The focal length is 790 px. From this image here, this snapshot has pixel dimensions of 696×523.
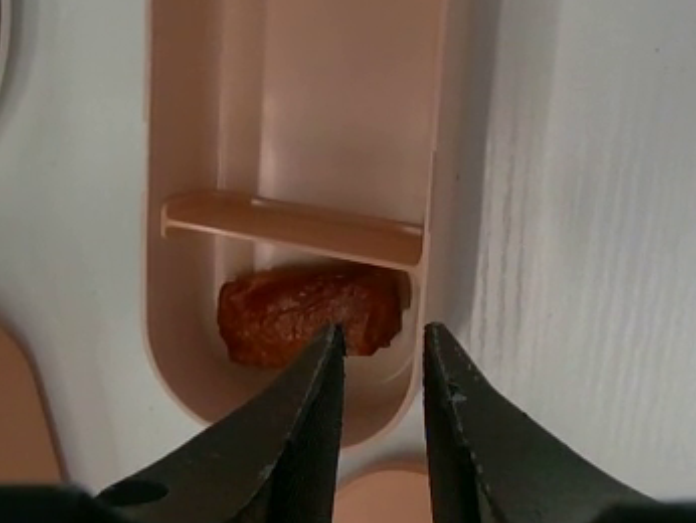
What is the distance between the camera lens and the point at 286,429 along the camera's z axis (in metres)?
0.094

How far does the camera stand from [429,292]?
10.66 inches

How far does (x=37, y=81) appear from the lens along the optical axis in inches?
12.92

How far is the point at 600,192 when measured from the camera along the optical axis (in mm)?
259

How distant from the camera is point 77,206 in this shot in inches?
13.15

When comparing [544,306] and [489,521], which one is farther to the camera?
[544,306]

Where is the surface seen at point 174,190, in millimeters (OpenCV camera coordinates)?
(-62, -26, 287)

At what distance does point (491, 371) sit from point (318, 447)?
0.628 ft

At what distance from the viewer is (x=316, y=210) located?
29.0 cm

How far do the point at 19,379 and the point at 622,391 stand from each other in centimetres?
24.8

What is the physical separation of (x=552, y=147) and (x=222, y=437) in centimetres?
19.7

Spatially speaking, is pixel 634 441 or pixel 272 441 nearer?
pixel 272 441

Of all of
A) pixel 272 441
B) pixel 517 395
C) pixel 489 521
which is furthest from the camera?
pixel 517 395

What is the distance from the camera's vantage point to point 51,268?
1.133 ft

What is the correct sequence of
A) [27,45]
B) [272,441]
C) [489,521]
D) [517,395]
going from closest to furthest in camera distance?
[489,521] < [272,441] < [517,395] < [27,45]

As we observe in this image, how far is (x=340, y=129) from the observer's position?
282mm

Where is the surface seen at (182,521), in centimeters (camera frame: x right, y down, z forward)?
(-1.3, 2.1, 6.6)

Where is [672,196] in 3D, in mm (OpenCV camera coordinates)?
(107, -21, 251)

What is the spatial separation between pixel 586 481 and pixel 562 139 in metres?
0.198

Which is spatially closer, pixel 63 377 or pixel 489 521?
pixel 489 521

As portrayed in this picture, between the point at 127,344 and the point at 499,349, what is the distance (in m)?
0.158

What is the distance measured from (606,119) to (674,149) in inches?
0.94

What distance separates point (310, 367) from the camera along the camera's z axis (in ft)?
0.391
